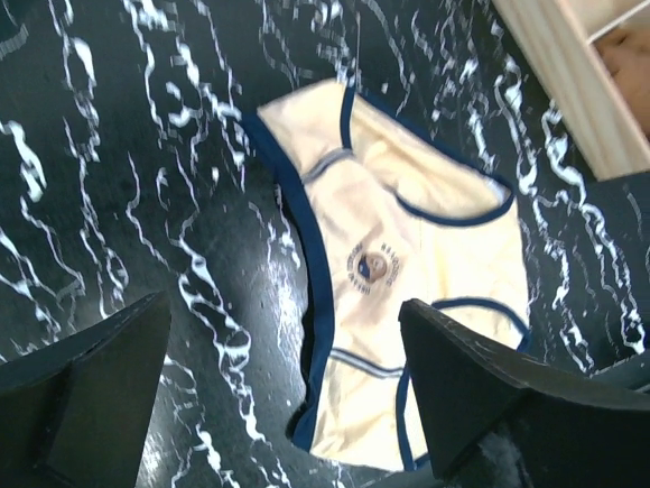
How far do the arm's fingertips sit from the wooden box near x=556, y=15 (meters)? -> 0.352 m.
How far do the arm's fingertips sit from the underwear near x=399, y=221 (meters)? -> 0.190 m.
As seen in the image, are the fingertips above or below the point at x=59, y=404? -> Above.
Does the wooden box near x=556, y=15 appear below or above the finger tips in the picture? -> Above.
